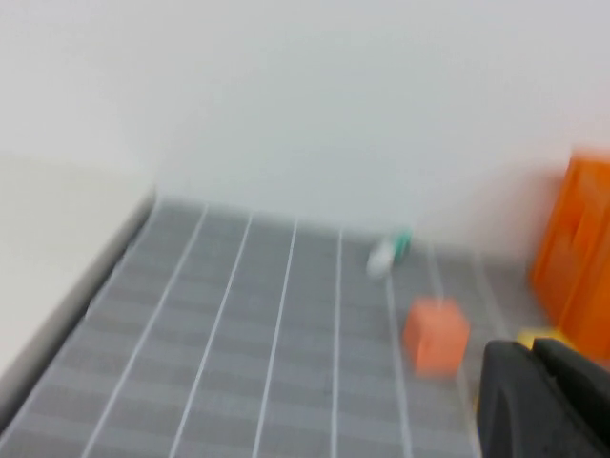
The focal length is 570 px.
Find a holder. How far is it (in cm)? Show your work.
Pixel: (576, 249)
Opposite edges: (569, 161), (569, 340)
Apparent size = 340 - 161 = 179 px
True size: about 16.8 cm
Depth = focal length * true size / apparent size = 570 * 16.8 / 179 = 53.5 cm
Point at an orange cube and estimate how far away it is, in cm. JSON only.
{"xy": [436, 334], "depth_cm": 43.2}
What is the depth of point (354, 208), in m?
0.615
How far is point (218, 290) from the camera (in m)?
0.498
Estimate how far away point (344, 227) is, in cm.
62.6
